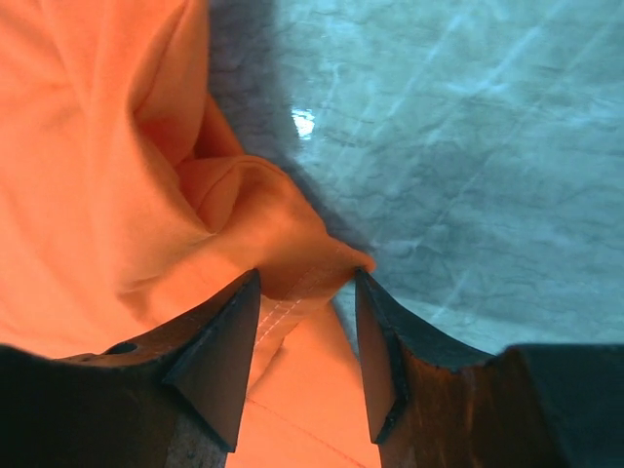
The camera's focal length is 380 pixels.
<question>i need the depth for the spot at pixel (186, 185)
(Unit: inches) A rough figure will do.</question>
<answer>Approximately 5 inches.</answer>
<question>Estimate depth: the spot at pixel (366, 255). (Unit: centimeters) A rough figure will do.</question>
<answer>Looks like 14 centimeters.</answer>
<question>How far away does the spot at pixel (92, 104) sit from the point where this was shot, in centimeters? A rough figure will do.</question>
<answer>I'd say 11 centimeters.</answer>
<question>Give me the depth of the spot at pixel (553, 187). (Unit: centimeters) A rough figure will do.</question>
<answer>The camera is 11 centimeters from the spot at pixel (553, 187).</answer>
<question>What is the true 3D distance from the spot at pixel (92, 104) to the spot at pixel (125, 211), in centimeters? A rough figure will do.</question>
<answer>I'd say 3 centimeters.</answer>
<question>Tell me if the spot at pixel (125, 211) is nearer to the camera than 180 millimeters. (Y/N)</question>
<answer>Y</answer>
